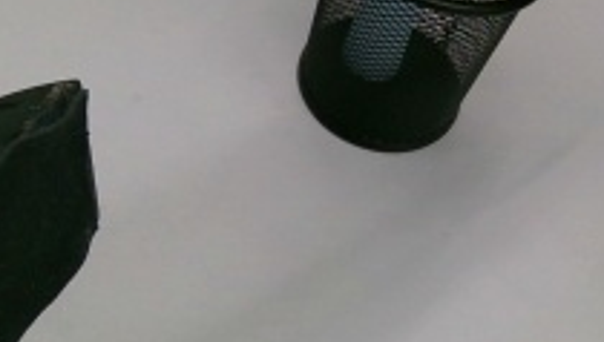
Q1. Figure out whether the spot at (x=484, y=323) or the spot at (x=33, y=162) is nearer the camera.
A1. the spot at (x=33, y=162)

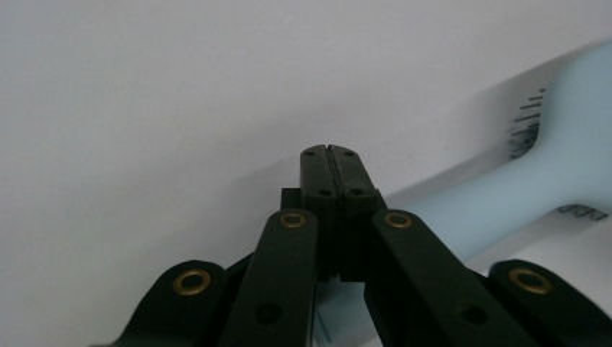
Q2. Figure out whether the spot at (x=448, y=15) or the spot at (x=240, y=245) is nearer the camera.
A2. the spot at (x=240, y=245)

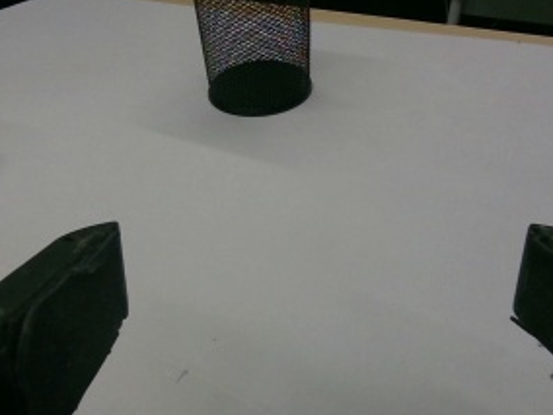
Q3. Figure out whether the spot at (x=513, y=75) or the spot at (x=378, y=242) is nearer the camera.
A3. the spot at (x=378, y=242)

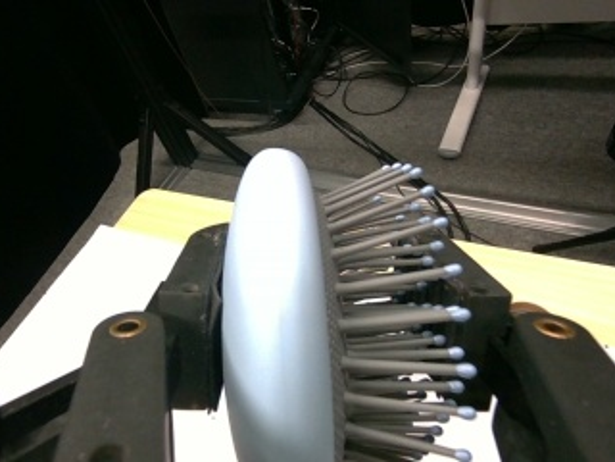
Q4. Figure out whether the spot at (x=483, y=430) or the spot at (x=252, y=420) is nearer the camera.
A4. the spot at (x=252, y=420)

